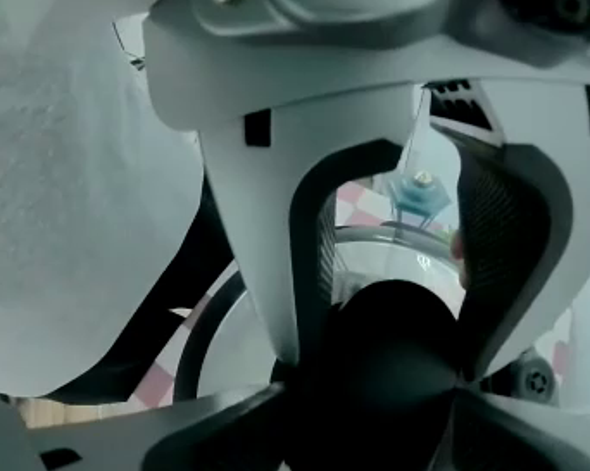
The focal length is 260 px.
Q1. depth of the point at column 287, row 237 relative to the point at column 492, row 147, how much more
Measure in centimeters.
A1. 2.5 centimeters

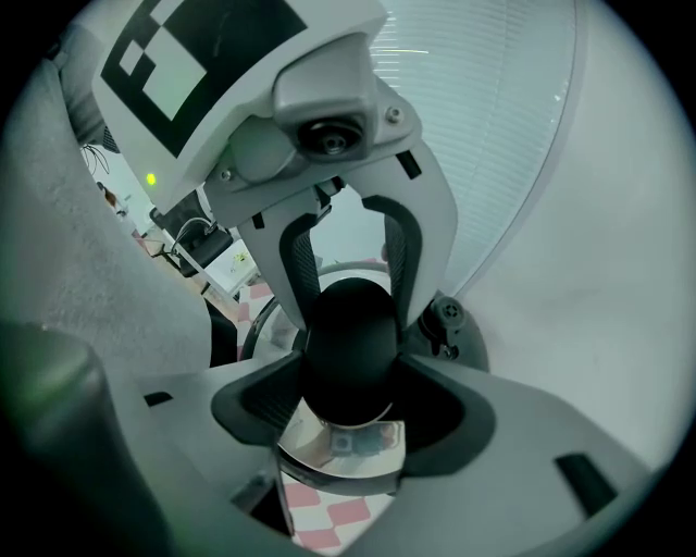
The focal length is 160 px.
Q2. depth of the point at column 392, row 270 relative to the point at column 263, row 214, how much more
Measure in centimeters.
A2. 3.3 centimeters

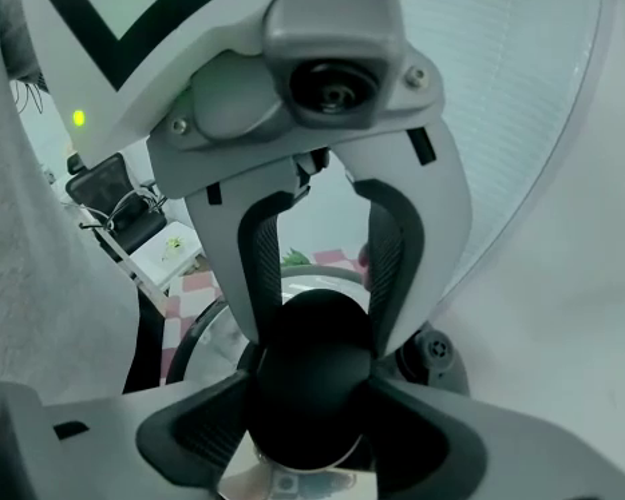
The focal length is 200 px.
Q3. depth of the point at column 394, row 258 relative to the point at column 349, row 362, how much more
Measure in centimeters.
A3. 2.6 centimeters

